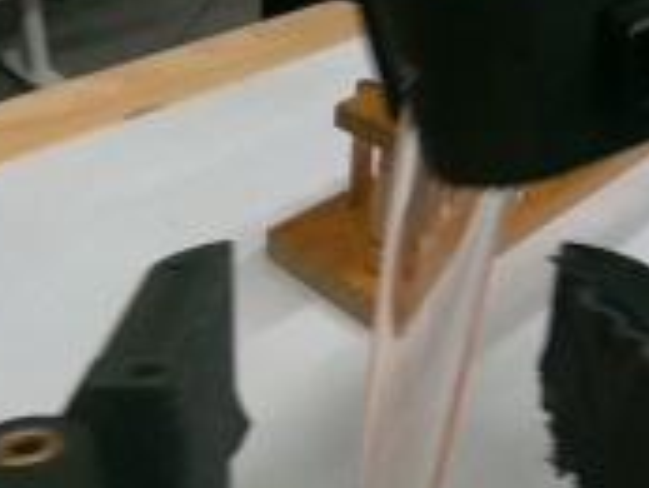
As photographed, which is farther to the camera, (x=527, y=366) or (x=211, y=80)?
(x=211, y=80)

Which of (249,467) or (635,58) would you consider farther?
(249,467)

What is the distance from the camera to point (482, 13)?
0.072 metres

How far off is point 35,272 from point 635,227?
27.6cm

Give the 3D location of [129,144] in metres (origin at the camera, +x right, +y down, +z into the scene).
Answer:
(-0.101, -0.051, 0.423)

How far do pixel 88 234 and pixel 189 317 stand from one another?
0.283 meters

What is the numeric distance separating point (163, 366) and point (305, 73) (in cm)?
44.6

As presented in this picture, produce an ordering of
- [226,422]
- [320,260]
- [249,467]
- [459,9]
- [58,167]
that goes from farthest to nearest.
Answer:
[58,167] > [320,260] > [249,467] > [226,422] > [459,9]

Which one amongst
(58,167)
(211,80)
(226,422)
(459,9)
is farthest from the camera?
(211,80)

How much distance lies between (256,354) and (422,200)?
0.725 ft

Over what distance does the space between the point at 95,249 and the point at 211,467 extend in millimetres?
275

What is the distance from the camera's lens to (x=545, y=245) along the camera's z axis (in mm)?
373

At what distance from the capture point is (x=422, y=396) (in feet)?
0.346

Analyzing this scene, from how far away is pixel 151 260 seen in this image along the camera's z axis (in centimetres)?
34.5

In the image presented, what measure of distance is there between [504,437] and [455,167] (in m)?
0.216

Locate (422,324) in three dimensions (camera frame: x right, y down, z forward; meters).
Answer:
(0.012, 0.010, 0.099)

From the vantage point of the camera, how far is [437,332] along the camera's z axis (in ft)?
0.326

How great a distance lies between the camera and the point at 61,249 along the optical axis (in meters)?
0.348

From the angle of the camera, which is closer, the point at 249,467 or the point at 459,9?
the point at 459,9

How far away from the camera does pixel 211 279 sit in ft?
0.326

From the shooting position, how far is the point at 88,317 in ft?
1.028

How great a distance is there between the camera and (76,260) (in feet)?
1.121

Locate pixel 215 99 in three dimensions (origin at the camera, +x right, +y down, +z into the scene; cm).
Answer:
(-6.3, -8.3, 47.2)
